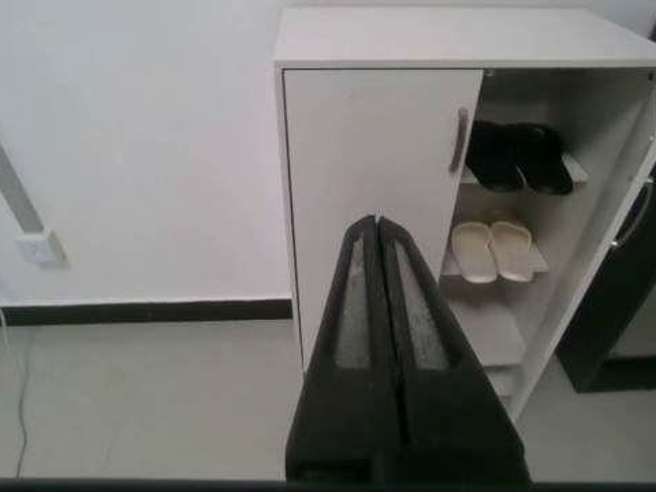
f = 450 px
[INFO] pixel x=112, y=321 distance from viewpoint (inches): 52.9
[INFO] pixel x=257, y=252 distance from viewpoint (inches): 47.5
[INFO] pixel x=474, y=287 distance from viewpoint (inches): 48.7
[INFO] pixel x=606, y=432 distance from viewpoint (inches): 43.5
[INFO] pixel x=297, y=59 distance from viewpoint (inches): 22.7
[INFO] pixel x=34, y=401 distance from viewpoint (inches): 46.5
